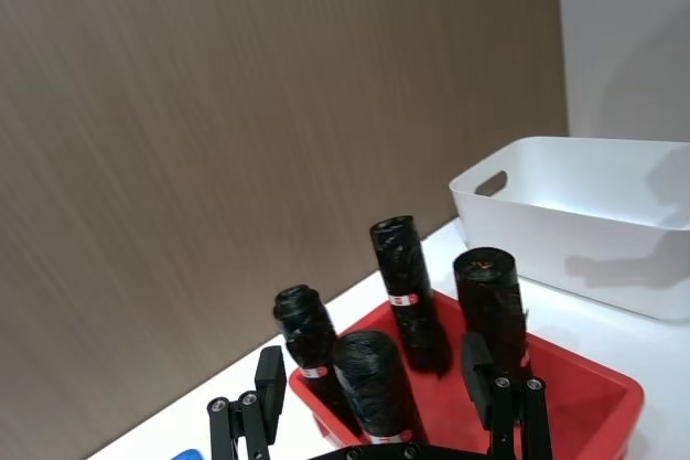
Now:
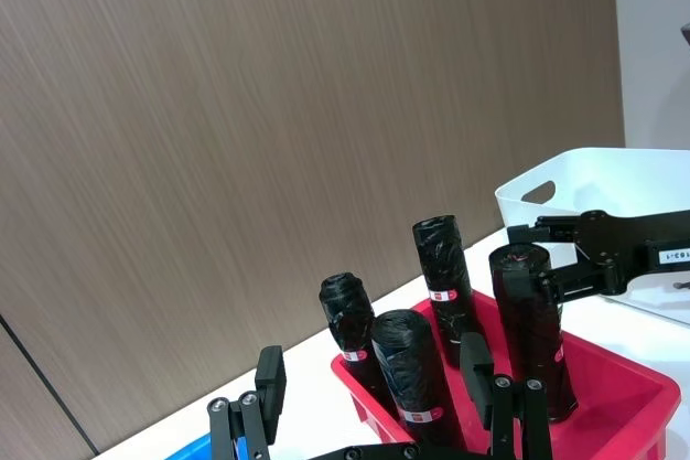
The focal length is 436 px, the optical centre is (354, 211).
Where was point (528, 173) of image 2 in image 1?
[481, 164]
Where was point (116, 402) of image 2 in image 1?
[46, 436]
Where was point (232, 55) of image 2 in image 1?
[163, 44]
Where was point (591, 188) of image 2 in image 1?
[541, 178]
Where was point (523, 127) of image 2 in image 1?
[474, 116]
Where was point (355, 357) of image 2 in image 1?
[315, 374]
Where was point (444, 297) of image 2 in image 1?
[405, 301]
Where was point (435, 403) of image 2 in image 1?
[404, 426]
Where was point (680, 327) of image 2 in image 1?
[631, 317]
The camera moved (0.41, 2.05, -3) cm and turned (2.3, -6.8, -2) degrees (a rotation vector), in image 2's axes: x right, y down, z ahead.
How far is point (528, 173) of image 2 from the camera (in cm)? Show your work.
Match in image 1: (481, 164)
Lens distortion: small
Corrected for the turn = (481, 164) rotated by (-2.3, 6.8, 2) degrees = (540, 186)
Disparity in y = 186 - 173 = 13 px
Pixels from centre = 186 - 211 = -25 px
Depth = (focal length * move down - pixels from centre * move ahead) / disparity = (436 * 2.05 - (-25) * (-3)) / 13 = (893.8 - 75) / 13 = 818.8 / 13 = 63.0 cm
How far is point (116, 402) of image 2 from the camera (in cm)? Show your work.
Match in image 1: (46, 436)
Lens distortion: small
Corrected for the turn = (46, 436) rotated by (-2.3, 6.8, 2) degrees = (105, 432)
Disparity in y = 432 - 402 = 30 px
Pixels from centre = 432 - 211 = 221 px
Depth = (focal length * move down - pixels from centre * move ahead) / disparity = (436 * 2.05 - 221 * (-3)) / 30 = (893.8 - (-663)) / 30 = 1556.8 / 30 = 51.9 cm
